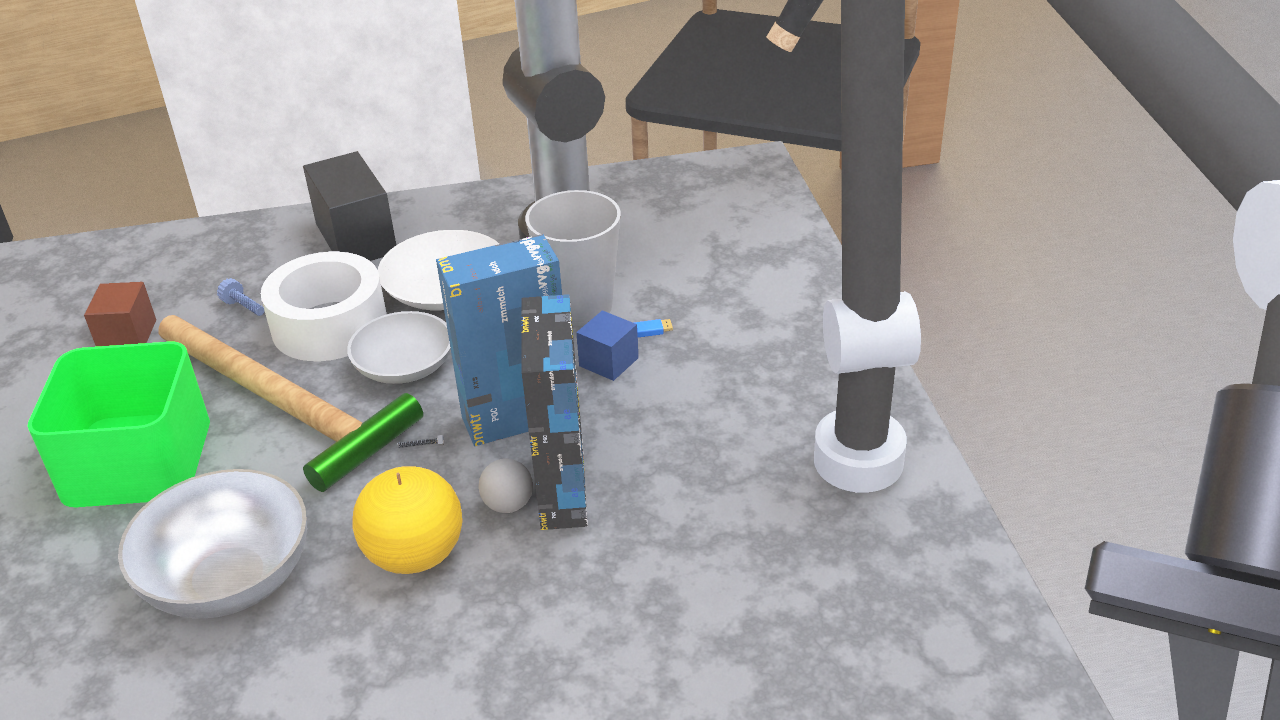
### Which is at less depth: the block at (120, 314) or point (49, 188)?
the block at (120, 314)

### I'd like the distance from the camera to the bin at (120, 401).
~112.0 centimeters

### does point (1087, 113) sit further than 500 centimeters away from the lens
no

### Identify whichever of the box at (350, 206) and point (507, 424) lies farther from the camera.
the box at (350, 206)

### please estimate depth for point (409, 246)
~128.8 centimeters

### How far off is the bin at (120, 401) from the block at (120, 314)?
~10.0 centimeters

